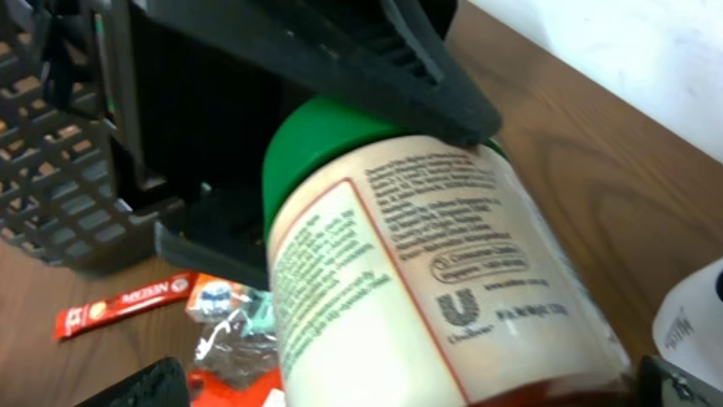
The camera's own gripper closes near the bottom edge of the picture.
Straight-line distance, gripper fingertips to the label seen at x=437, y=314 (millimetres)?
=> Around 27 mm
